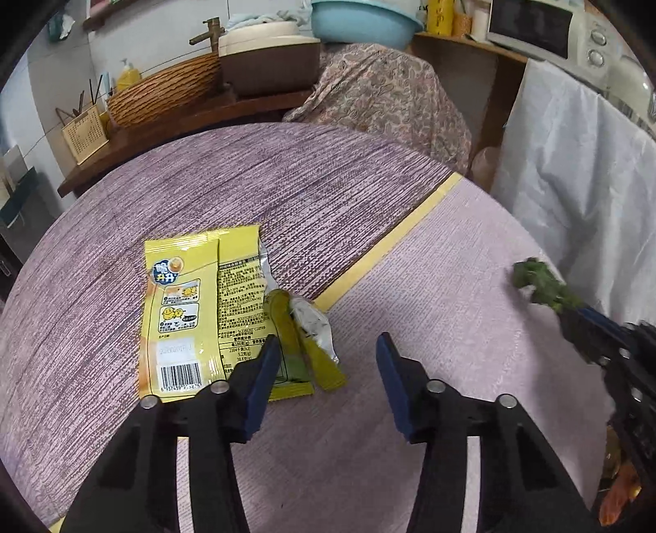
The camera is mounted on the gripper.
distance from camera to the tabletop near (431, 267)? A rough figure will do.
7 inches

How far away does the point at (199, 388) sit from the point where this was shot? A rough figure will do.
4 inches

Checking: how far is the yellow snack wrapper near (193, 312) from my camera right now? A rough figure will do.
5 inches

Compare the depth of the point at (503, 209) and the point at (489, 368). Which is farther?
the point at (503, 209)

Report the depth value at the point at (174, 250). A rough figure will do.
6 inches

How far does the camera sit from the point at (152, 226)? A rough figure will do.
8 inches

